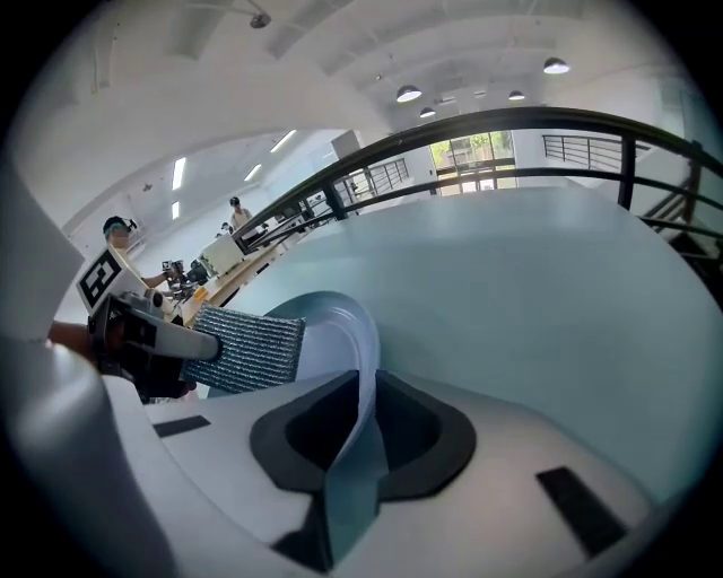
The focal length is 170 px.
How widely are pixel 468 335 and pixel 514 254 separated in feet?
0.547

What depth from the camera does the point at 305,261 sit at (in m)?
0.509

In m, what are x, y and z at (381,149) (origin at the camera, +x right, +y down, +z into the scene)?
(0.074, -0.562, 0.574)

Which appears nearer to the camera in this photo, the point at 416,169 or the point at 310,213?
the point at 310,213

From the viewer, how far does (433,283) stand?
231mm

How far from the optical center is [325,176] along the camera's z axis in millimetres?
746

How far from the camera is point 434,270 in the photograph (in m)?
0.251

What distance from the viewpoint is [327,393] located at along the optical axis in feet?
0.246

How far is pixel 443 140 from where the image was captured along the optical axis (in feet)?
1.551

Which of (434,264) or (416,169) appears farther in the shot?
(416,169)

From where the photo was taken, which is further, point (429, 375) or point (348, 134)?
point (348, 134)

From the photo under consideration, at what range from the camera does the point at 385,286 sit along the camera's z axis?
10.51 inches

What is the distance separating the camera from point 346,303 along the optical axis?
0.219 m

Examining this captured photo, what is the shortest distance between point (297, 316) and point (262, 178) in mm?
7311

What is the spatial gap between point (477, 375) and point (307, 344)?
0.202 metres

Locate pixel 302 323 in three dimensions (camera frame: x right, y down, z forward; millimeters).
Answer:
(-62, 35, 166)

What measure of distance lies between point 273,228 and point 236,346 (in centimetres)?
242.2

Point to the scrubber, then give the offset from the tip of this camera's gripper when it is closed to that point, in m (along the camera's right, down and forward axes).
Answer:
[247, 350], offset (-0.106, 0.008, 0.038)
